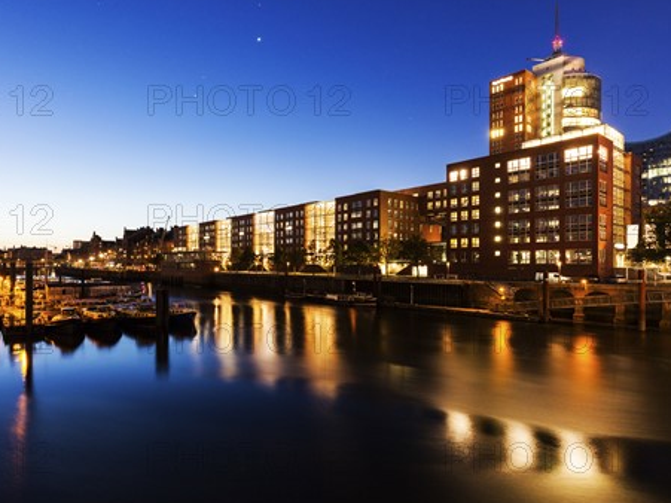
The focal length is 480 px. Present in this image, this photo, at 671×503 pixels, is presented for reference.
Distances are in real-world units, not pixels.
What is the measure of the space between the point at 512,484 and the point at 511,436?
507 centimetres

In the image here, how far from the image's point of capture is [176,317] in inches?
1998

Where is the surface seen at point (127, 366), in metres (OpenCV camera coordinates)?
(-15.09, 8.38, 33.25)

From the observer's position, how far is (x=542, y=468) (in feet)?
57.0

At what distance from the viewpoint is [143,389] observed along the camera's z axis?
27896 mm

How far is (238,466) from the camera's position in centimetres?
1694

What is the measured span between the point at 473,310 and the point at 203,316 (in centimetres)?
3645

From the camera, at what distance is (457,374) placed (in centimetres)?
3269

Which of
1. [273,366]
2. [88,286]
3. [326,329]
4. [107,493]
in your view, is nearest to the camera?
[107,493]

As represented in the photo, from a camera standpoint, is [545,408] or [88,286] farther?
[88,286]

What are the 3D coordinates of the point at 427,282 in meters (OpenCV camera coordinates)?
(14.22, 4.89, 76.40)

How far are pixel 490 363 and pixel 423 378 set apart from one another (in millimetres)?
6997

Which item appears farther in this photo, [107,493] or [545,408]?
[545,408]

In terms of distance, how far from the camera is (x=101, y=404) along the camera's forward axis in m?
24.9

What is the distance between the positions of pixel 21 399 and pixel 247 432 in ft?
46.3

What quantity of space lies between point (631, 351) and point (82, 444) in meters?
40.2

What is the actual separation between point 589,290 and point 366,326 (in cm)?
2932

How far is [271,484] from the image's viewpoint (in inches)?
610

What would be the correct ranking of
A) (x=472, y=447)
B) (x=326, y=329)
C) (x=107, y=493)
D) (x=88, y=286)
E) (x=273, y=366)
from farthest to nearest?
(x=88, y=286), (x=326, y=329), (x=273, y=366), (x=472, y=447), (x=107, y=493)

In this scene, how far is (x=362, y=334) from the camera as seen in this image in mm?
50141

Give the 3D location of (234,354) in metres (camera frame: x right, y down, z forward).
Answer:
(-8.46, 8.65, 39.02)

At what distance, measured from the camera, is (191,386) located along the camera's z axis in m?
28.7

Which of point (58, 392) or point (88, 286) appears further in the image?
point (88, 286)
